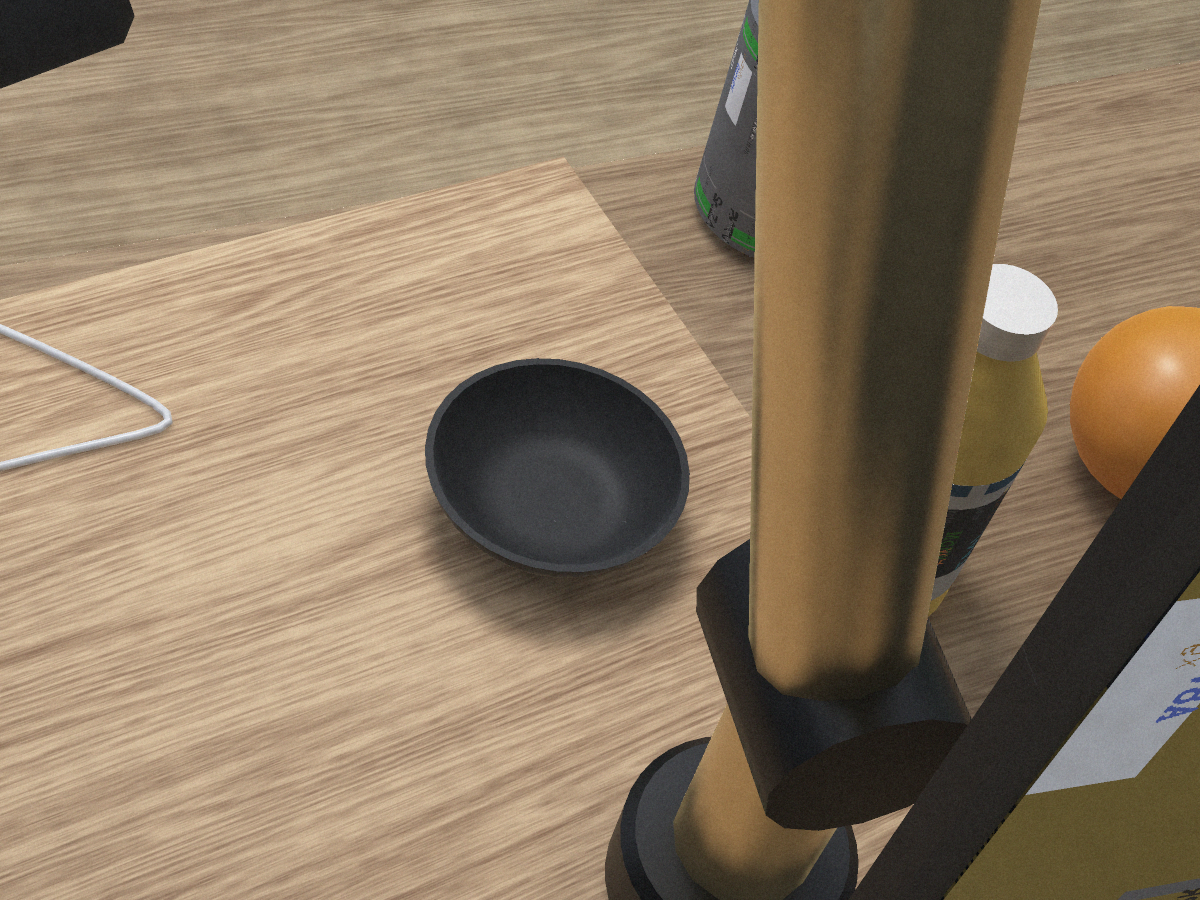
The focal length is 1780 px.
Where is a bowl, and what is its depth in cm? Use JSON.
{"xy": [556, 467], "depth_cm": 67.3}
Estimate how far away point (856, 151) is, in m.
0.29
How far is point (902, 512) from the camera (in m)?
0.38
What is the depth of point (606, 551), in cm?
65.0
